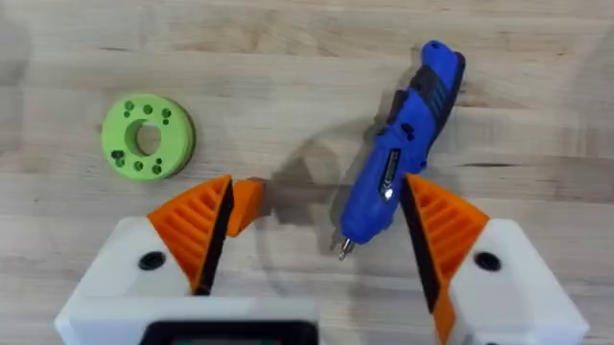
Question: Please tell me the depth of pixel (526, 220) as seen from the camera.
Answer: 14.0 inches.

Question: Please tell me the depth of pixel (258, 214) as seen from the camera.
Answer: 14.5 inches.

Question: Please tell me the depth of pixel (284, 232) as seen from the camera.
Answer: 14.5 inches.

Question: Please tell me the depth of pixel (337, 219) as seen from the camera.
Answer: 14.4 inches.

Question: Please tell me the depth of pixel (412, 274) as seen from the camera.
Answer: 14.3 inches.

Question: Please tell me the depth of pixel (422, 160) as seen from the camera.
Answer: 12.9 inches.

